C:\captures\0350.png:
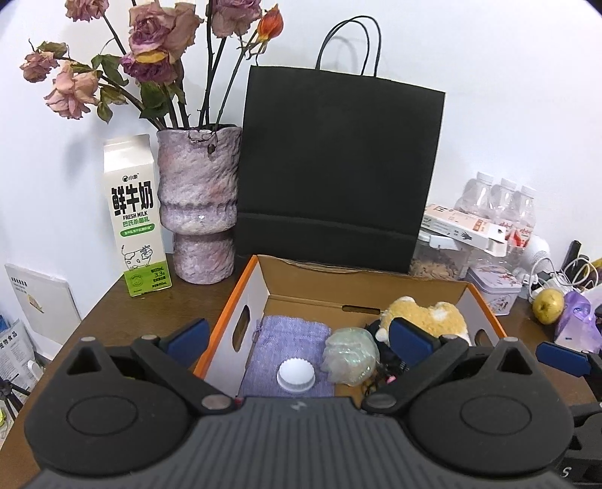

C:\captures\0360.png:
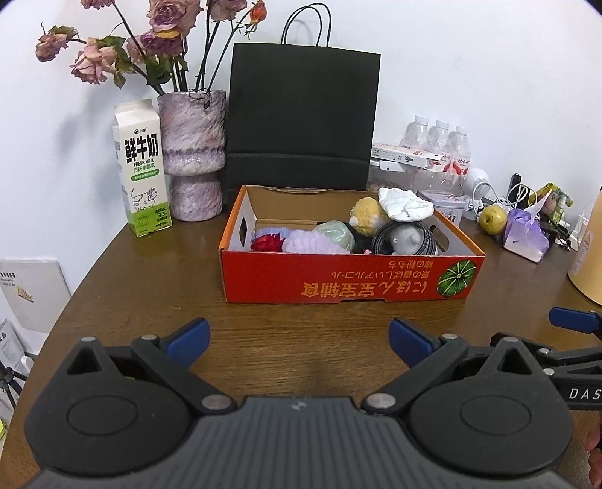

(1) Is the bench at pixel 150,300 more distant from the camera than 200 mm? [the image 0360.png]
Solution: Yep.
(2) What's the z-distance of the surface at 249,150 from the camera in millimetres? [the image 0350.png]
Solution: 337
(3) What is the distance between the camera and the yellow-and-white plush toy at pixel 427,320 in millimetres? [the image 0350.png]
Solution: 270
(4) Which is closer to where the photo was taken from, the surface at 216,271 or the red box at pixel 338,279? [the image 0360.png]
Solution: red box at pixel 338,279
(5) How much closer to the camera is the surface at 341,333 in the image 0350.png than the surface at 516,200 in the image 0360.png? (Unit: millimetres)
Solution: 357
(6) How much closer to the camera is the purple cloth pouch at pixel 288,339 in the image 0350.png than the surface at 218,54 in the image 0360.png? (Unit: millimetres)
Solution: 115
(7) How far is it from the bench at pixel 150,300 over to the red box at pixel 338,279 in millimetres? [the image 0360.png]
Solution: 222
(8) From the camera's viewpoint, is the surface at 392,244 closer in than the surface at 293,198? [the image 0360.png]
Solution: Yep.
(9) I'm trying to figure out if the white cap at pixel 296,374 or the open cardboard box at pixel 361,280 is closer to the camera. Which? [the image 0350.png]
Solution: white cap
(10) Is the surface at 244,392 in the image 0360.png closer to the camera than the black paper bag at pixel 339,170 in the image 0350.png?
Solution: Yep.
